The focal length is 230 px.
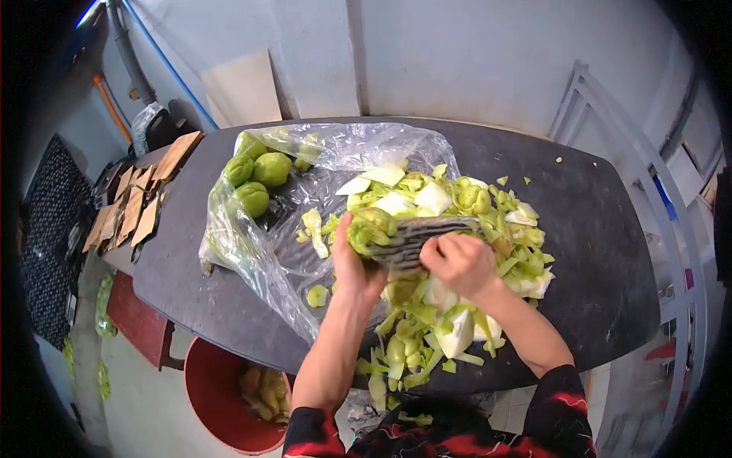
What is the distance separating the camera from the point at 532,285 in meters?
0.39

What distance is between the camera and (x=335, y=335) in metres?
0.30

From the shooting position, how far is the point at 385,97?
1.35 meters

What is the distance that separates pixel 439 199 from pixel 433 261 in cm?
18.4

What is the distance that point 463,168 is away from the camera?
1.935 ft

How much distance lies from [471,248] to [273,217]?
0.46 m

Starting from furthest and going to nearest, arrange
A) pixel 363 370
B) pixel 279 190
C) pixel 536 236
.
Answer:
1. pixel 279 190
2. pixel 536 236
3. pixel 363 370

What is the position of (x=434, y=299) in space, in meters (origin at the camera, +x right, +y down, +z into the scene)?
(0.099, 0.122, 0.373)

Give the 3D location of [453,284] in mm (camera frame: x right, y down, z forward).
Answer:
(98, 72, 278)

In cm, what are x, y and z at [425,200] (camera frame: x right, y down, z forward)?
(9.7, -5.2, 44.4)

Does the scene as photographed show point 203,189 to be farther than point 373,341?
Yes

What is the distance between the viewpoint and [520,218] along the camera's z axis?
466 mm

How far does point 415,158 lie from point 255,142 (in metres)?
0.42

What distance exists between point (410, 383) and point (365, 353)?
0.10 m

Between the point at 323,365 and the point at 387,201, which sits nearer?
the point at 323,365

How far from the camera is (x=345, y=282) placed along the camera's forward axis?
0.30 meters

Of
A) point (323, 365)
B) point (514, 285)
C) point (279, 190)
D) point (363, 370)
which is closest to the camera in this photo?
point (323, 365)

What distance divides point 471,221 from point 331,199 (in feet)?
1.08

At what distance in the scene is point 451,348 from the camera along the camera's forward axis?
1.131ft

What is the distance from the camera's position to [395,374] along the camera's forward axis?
34.0 cm

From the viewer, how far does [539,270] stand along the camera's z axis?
403 mm

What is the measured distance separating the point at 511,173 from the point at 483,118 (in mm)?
990
